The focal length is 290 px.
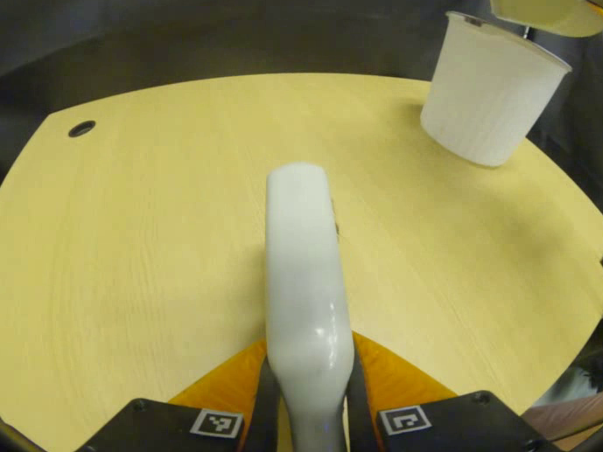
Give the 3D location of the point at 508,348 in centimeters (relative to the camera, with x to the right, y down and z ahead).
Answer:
(20.3, 14.1, 19.5)

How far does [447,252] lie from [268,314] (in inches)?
8.80

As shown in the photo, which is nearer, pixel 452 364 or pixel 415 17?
pixel 452 364

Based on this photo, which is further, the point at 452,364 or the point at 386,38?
the point at 386,38

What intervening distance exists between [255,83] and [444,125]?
361 mm

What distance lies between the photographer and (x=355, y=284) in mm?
237

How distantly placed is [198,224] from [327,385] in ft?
0.693

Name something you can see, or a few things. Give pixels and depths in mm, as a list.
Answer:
- broom [305, 288]: 117 mm
- wood desktop [142, 245]: 237 mm

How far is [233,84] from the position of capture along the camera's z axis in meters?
0.472

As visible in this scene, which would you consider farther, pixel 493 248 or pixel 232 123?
pixel 232 123

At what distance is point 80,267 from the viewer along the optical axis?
21.1 centimetres

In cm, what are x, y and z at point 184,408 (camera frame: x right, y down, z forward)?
(-3.9, 6.9, 6.7)

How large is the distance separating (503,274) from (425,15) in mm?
652

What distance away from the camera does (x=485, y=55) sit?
243mm

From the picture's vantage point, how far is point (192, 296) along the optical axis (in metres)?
0.213

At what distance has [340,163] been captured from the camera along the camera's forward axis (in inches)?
13.41

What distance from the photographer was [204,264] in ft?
0.767

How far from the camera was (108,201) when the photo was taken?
26.4 cm
